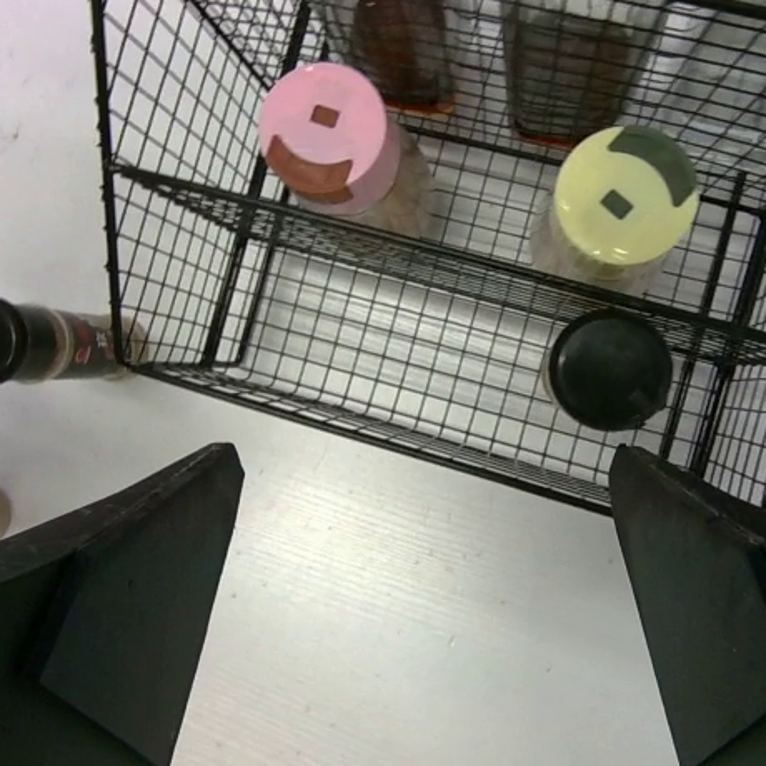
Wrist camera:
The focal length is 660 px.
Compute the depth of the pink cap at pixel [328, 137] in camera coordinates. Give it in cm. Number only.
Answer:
22.9
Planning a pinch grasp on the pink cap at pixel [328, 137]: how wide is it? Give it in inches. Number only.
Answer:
1.8
